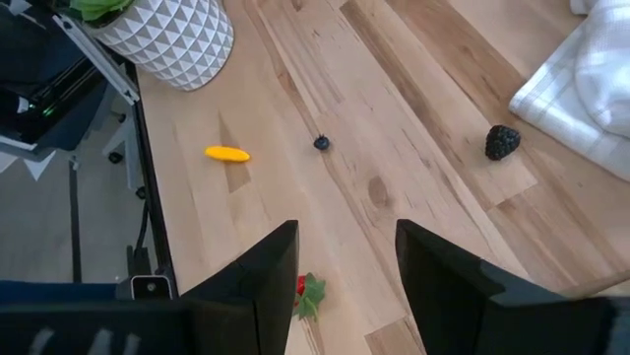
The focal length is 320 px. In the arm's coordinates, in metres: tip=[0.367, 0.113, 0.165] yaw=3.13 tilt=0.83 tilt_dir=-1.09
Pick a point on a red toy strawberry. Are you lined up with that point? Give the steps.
Red toy strawberry: at (309, 292)
Going straight down, the gripper lands at: (433, 267)
Gap right in the image ≈ -0.098 m
Gap up in the image ≈ -0.018 m
Image right, in the arm's axes = (cos(yaw), sin(yaw)) = (cos(3.13), sin(3.13)) = (-1.000, 0.012)
Image up, in the arm's axes = (-sin(yaw), cos(yaw)) = (-0.012, -1.000)
Move = gap right · image right + gap up · image up = -0.098 · (-1.000, 0.012) + (-0.018) · (-0.012, -1.000) = (0.098, 0.017) m
Goal = tip + move = (0.367, 0.113) + (0.098, 0.017) = (0.465, 0.130) m
Length of the move = √(0.098² + 0.017²) = 0.099 m
Lined up (within 0.02 m)? 0.099 ≥ 0.02, so no
